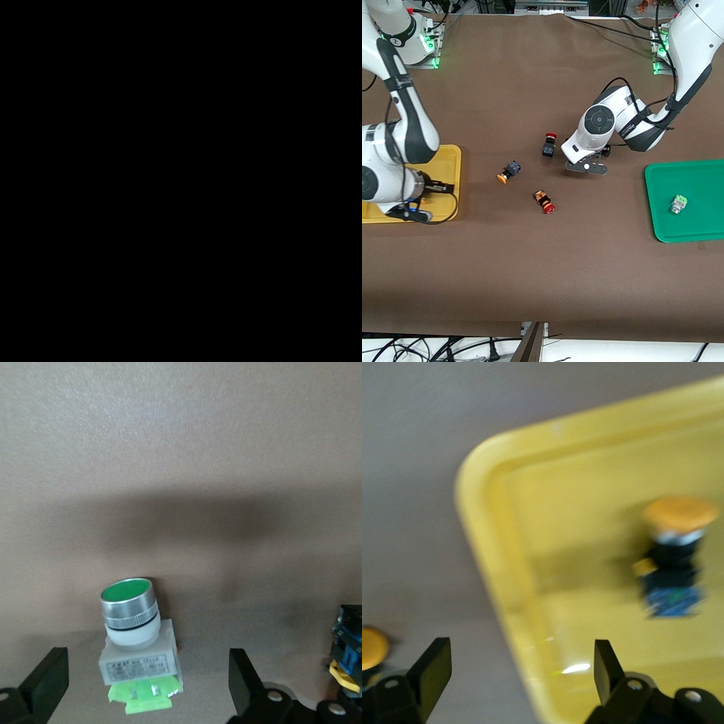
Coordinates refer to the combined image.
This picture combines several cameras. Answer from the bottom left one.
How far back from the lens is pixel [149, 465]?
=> 5.5 inches
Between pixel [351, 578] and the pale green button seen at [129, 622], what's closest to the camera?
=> The pale green button seen at [129, 622]
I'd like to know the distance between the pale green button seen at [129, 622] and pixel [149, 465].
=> 3.0 inches
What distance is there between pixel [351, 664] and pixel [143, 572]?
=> 4.7 inches
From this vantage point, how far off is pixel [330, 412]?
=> 5.5 inches
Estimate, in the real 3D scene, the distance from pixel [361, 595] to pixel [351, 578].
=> 0.5 inches
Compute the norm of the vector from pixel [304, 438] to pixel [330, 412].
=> 0.6 inches
